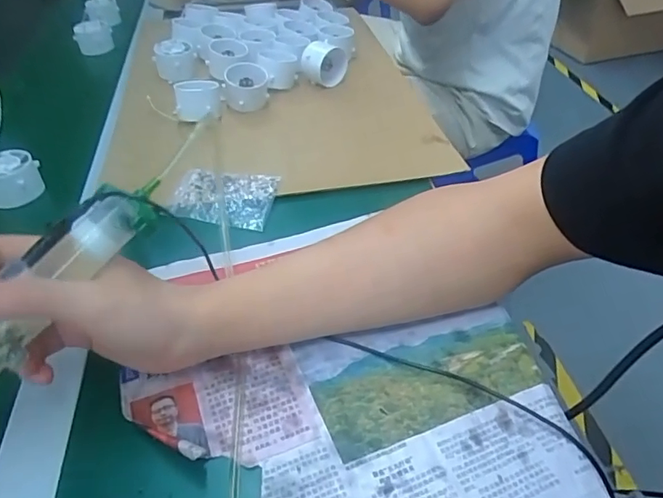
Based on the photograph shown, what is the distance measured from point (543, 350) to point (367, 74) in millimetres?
863

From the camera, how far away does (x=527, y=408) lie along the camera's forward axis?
33.3 cm

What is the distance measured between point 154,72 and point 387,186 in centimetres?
38.4

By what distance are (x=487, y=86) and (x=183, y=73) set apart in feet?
1.97

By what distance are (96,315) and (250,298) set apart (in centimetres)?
9.1

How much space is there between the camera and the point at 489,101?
1006 millimetres

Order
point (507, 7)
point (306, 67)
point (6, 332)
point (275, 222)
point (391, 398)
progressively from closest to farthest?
1. point (6, 332)
2. point (391, 398)
3. point (275, 222)
4. point (306, 67)
5. point (507, 7)

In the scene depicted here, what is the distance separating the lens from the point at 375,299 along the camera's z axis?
354mm

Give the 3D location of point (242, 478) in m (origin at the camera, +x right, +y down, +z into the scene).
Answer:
(-0.051, 0.129, 0.303)

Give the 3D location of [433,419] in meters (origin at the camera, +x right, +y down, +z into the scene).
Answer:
(0.063, 0.104, 0.331)

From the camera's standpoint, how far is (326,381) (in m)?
0.35

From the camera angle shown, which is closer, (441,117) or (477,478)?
(477,478)

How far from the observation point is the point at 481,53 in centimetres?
96.8

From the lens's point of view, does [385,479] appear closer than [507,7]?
Yes

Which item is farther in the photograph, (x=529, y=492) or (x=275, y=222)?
(x=275, y=222)

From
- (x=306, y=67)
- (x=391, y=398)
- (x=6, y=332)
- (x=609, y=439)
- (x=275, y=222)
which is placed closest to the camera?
(x=6, y=332)

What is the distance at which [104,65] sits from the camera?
0.81 m

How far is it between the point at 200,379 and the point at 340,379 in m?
0.09

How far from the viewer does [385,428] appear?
0.33m

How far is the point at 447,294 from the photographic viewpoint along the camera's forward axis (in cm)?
36.4

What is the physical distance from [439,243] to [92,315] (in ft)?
0.72

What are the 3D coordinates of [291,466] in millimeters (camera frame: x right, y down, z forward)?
(-23, 124, 308)

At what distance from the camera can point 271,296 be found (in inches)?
13.16
